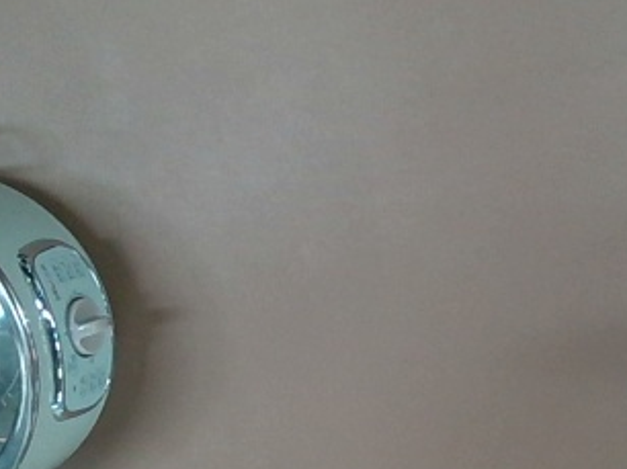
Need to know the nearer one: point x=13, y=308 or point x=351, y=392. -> Point x=13, y=308
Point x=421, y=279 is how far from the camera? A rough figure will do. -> Approximately 24 inches
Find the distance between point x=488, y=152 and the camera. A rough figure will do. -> Approximately 23 inches
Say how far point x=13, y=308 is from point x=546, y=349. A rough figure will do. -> Approximately 15 inches
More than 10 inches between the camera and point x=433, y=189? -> Yes
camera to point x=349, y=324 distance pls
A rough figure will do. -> Approximately 24 inches
